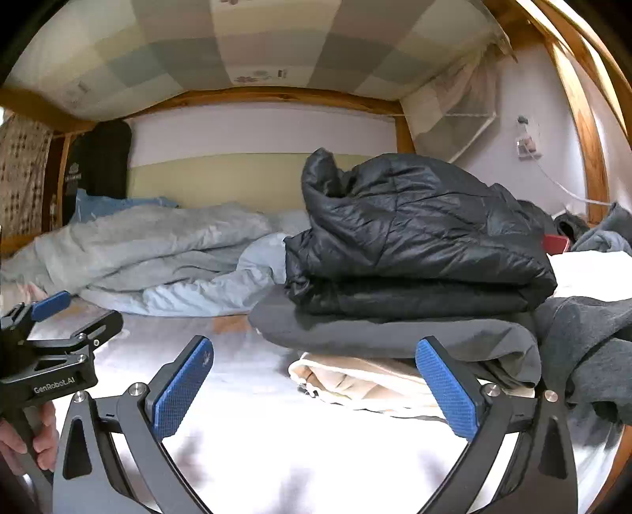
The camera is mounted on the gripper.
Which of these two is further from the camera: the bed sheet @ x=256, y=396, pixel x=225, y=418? The bed sheet @ x=256, y=396
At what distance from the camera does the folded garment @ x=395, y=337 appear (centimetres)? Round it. ~21 cm
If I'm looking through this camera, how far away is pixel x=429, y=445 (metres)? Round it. ~0.18 m
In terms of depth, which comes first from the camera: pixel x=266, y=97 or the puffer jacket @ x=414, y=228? The puffer jacket @ x=414, y=228
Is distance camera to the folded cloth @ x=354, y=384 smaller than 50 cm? Yes
